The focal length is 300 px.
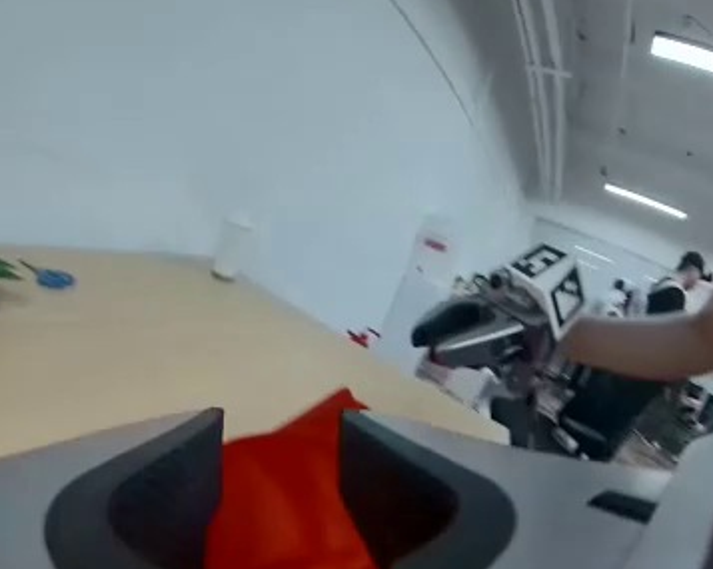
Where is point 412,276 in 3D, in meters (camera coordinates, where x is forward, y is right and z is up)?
(2.273, 0.414, 0.057)

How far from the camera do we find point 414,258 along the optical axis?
7.471 feet

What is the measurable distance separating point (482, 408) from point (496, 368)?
73.66 inches

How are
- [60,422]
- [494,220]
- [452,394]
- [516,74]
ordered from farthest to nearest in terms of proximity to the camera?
[494,220] → [516,74] → [452,394] → [60,422]

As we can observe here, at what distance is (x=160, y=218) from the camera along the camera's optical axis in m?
0.77

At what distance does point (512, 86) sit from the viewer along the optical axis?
291.2 cm

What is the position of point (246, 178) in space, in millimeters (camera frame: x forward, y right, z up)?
(968, -374, 376)

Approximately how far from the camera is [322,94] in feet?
3.54

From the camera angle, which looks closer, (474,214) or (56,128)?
(56,128)

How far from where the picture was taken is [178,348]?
0.42m

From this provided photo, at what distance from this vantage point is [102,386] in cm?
26.8

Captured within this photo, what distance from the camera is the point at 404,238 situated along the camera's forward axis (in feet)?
6.87

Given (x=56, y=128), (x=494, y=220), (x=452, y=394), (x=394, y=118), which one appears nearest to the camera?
(x=56, y=128)

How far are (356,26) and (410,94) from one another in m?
0.56

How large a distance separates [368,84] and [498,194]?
114.28 inches

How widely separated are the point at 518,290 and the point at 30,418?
0.54 m

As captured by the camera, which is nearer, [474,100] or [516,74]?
[474,100]

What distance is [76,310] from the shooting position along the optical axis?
35.7cm

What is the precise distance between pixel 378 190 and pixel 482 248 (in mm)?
2642

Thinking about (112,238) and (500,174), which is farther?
(500,174)

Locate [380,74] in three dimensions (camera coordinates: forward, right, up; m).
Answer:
(1.297, 0.160, 1.002)

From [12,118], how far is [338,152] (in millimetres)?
1184

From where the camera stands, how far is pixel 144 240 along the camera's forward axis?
756 mm
